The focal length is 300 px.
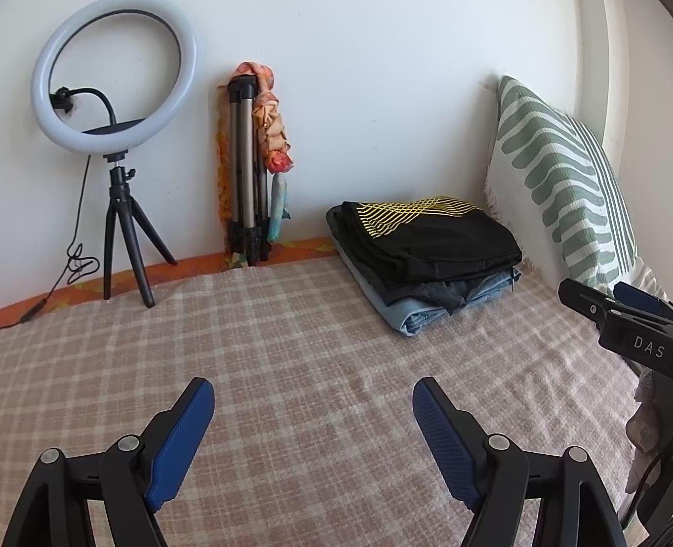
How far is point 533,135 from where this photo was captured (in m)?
0.517

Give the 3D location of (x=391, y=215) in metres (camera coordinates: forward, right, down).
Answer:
(0.504, 0.094, -0.099)

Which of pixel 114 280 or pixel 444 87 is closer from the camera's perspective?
pixel 114 280

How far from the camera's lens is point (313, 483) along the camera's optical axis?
8.08 inches

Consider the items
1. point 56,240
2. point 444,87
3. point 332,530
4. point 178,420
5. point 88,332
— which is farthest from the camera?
point 444,87

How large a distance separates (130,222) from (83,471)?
39.4cm

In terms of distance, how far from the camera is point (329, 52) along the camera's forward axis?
0.418 metres

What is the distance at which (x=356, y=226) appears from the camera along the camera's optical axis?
45.8cm

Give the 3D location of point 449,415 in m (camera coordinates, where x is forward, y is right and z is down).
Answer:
(0.081, 0.035, 0.042)

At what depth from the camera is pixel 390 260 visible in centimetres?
38.8

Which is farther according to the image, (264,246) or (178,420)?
(264,246)

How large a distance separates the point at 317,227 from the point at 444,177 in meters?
0.323

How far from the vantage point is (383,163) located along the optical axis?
57.2 centimetres

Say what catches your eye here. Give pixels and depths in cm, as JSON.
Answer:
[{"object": "scarf", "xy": [272, 126], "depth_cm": 38.9}, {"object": "green-striped pillow", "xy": [562, 179], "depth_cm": 48.2}, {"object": "small black tripod", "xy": [120, 192], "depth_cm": 33.4}, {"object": "checked blanket", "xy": [270, 347], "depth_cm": 33.3}]

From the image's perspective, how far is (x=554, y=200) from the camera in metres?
0.510

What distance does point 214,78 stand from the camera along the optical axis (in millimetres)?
372

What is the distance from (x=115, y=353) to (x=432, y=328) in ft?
1.337

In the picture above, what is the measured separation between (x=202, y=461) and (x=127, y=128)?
41.2cm
